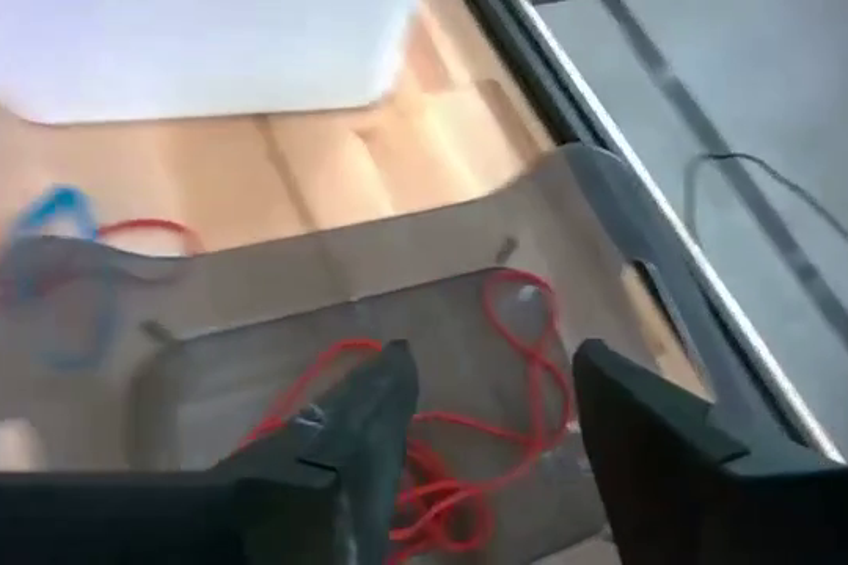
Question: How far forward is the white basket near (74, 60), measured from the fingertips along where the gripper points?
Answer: 11.6 centimetres.

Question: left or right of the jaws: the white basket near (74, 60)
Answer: Left.

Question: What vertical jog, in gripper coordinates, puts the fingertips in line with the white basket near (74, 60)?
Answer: 6.6 centimetres up.

